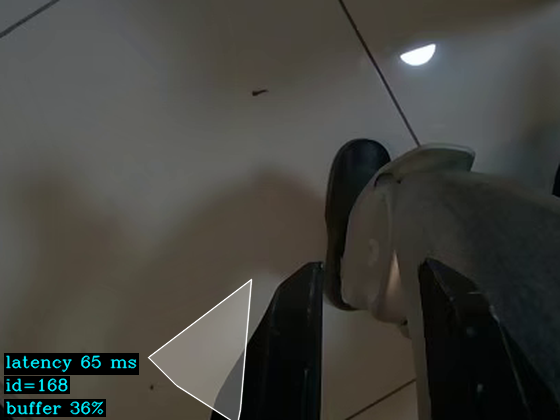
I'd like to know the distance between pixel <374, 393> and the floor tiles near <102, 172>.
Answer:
384 millimeters
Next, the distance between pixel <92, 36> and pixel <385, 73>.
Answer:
297 millimeters
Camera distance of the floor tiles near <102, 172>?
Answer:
610 millimeters
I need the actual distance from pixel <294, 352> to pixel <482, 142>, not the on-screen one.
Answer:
551 millimeters
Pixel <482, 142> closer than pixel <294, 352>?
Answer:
no
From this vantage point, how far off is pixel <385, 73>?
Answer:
577 millimeters
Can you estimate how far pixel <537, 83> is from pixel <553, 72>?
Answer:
20 millimeters
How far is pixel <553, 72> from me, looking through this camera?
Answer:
565 millimeters
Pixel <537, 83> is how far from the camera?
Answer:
568 millimeters
